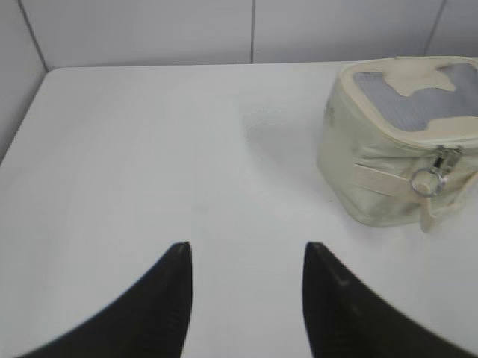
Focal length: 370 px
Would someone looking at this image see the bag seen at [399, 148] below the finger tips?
no

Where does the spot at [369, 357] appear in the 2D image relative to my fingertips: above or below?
below

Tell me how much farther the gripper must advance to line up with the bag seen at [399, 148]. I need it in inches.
6.9 in

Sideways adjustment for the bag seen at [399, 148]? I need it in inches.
4.7 in right

